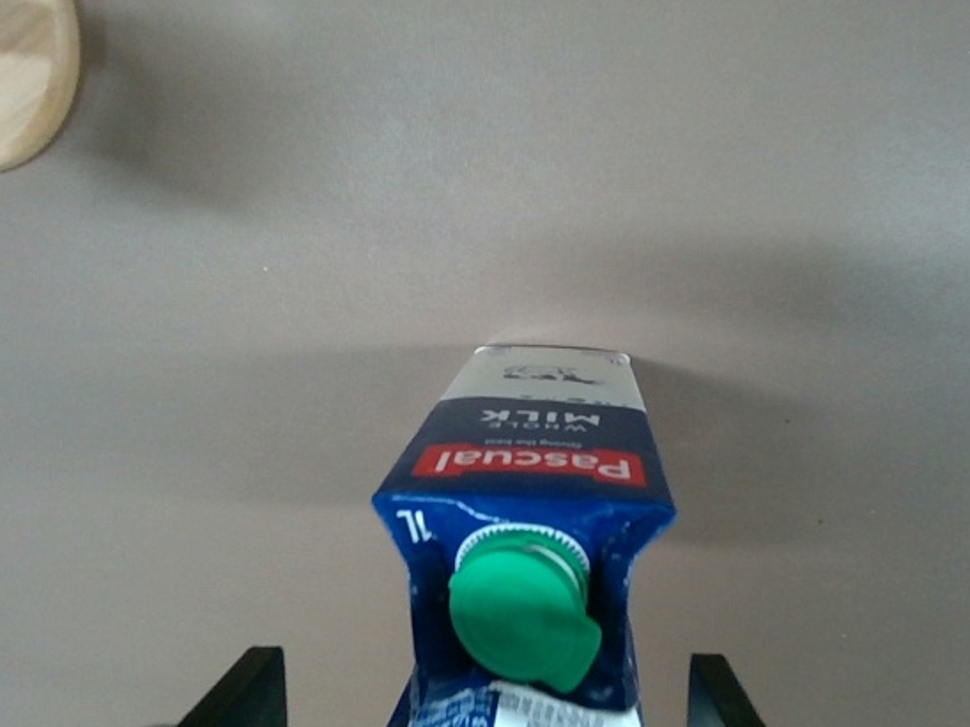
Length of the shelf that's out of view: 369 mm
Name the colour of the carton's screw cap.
The screw cap is green.

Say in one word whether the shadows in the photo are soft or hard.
Soft

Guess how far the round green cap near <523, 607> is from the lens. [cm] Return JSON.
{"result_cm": 14.6}

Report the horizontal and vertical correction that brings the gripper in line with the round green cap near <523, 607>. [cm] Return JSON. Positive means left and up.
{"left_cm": -0.9, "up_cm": 2.6}

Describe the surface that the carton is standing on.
A plain greyish-beige surface

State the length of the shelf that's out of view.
369 mm

